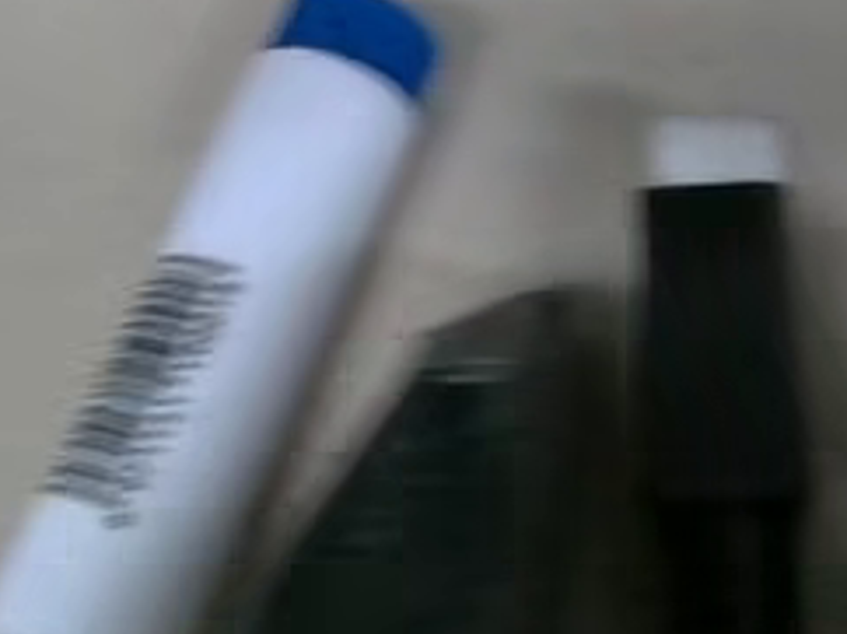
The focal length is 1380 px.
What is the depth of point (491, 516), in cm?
7.9
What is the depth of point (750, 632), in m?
0.093
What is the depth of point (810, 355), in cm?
11.3
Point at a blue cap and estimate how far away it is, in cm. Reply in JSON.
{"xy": [334, 15], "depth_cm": 12.1}
